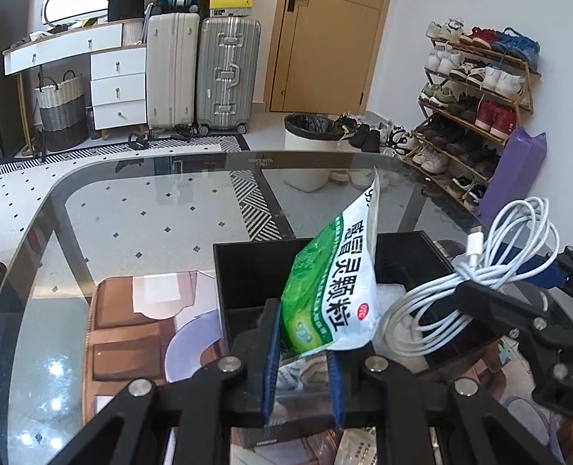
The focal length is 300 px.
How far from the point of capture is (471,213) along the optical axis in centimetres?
45.7

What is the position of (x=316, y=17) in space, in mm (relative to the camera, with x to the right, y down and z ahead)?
(206, -1671, 1828)

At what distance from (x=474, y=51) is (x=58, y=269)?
177.8 cm

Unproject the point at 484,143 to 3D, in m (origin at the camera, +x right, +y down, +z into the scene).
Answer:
(1.118, -0.508, 1.344)

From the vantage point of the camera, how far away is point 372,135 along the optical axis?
71.79 inches

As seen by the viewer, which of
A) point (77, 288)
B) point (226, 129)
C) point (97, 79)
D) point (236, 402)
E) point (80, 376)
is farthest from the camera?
point (226, 129)

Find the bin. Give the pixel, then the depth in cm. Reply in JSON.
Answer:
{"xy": [253, 267], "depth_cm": 21.0}

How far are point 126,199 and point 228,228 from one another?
0.16 meters

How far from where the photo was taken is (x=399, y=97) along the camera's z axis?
81.57 inches

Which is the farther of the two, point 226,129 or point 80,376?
point 226,129

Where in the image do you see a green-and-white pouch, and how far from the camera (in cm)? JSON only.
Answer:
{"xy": [334, 290], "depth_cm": 8.7}

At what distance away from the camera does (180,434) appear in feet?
0.17

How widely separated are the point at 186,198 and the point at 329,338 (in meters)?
0.34

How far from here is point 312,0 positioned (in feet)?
5.66

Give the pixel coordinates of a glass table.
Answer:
[123,210]

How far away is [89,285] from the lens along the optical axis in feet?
0.77

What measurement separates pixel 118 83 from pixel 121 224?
155.5 centimetres

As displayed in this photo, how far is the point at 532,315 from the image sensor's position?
0.317ft

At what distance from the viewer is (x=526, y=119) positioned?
1096 mm

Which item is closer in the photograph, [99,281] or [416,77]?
[99,281]
